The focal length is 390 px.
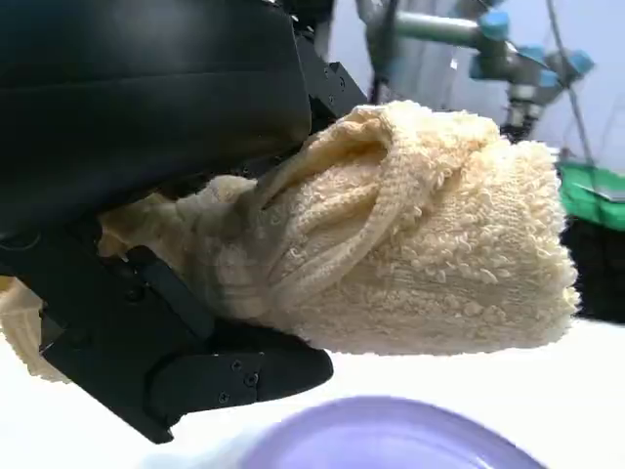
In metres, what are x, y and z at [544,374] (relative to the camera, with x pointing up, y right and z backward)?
(-0.129, 0.210, -0.352)

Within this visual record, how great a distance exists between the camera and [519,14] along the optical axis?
1498 millimetres

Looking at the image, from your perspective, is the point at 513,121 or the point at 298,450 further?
the point at 513,121

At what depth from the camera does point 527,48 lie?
1.011 metres

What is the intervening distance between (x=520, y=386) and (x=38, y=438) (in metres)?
0.361

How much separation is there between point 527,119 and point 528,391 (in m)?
0.988

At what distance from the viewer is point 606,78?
1.516 m

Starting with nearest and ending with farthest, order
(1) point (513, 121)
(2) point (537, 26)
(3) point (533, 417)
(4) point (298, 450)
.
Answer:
(4) point (298, 450), (3) point (533, 417), (1) point (513, 121), (2) point (537, 26)

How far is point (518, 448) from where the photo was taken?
0.236m

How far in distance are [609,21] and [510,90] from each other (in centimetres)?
81.6

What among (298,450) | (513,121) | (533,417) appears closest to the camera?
(298,450)

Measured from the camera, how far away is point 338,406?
24.9 centimetres

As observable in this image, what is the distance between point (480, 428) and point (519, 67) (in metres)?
1.062

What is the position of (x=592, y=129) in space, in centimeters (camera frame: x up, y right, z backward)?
(44.4, 114.1, -157.8)

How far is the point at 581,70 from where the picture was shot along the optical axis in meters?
1.126

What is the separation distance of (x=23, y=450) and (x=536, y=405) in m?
0.362

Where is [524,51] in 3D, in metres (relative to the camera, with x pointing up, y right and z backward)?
(0.493, 0.551, -1.011)

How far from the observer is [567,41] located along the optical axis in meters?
1.524

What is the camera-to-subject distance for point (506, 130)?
1111 millimetres

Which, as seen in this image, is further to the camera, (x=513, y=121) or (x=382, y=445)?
(x=513, y=121)

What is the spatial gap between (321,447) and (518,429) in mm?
155

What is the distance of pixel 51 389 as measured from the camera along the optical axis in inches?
10.66
